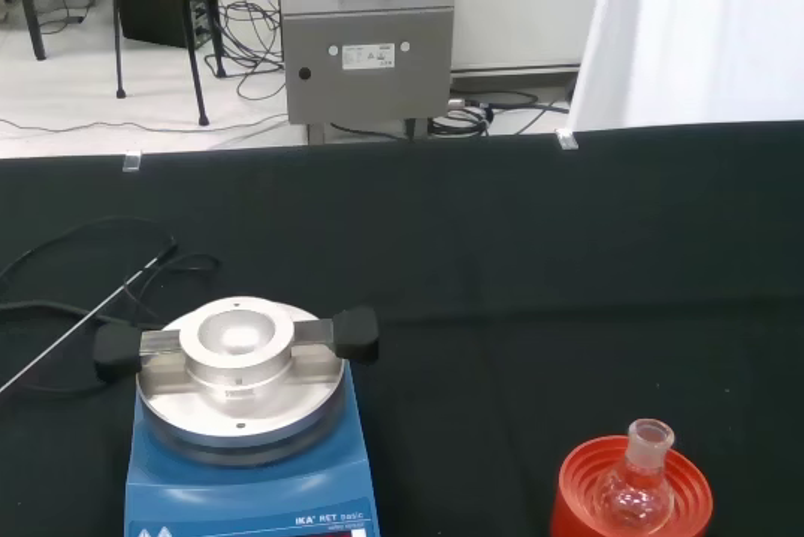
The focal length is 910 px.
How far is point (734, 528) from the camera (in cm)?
62.5
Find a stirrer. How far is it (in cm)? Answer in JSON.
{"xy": [253, 506], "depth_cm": 57.5}
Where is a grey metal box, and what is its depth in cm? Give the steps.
Position in the image: (366, 60)
Endpoints: (286, 62), (450, 62)
Size in pixels = 450 - 286 = 164 px
Actual size: about 41.2 cm
Depth = focal length * actual size / size in pixels = 910 * 41.2 / 164 = 228.6 cm
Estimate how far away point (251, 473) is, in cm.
59.0
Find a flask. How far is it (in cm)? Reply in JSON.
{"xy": [638, 486], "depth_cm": 57.6}
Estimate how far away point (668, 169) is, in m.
1.001
